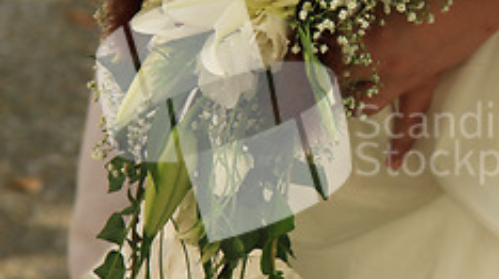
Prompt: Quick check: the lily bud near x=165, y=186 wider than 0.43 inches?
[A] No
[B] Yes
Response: [B] Yes

